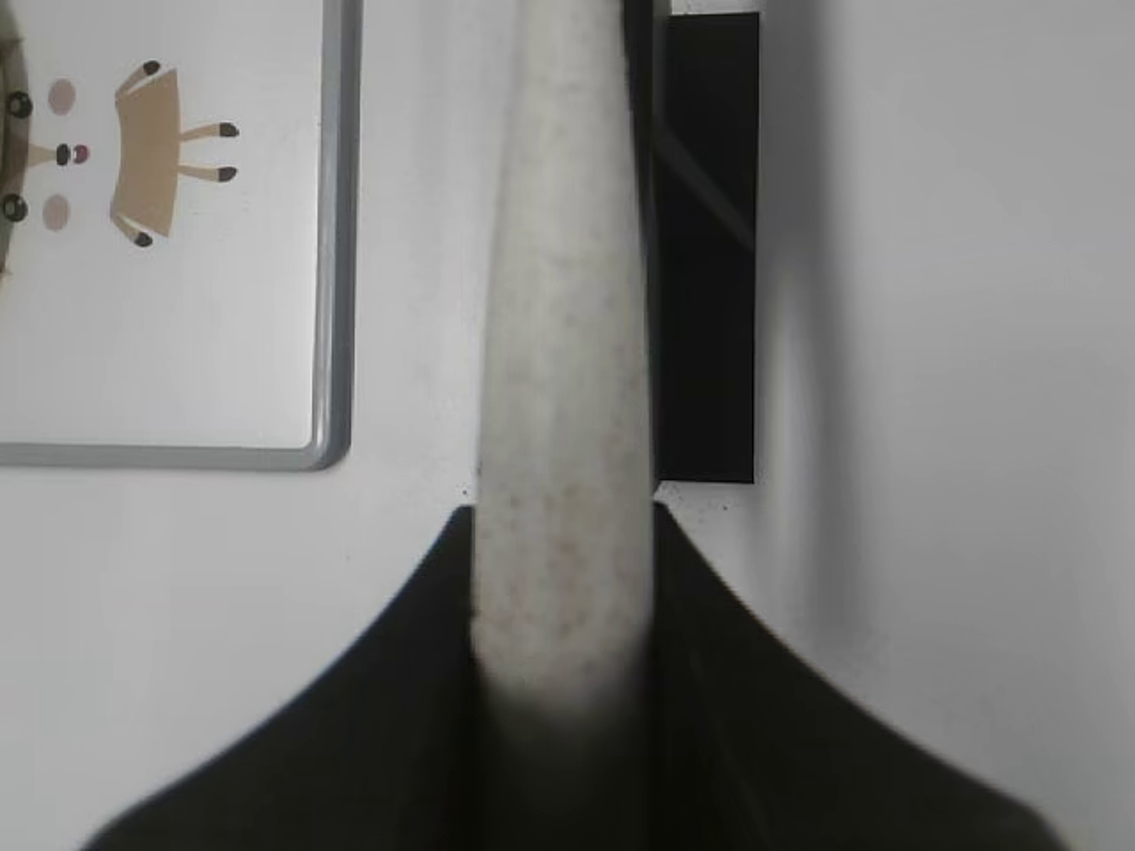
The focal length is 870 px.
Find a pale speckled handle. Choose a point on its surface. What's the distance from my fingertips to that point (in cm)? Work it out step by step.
Where the fingertips would meet: pixel (562, 575), depth ≈ 12.1 cm
Pale speckled handle: pixel (561, 575), depth ≈ 8.2 cm
Ahead = object depth − fingertip depth = 8.2 − 12.1 = -3.9 cm
Right of the fingertips ≈ 0.0 cm
Down from the fingertips ≈ -0.8 cm
Distance = √(ahead² + right² + down²) = √((-3.9)² + 0.0² + (-0.8)²) = 4.0 cm
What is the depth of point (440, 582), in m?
0.09
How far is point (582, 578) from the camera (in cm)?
8.2
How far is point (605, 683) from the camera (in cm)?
8.1
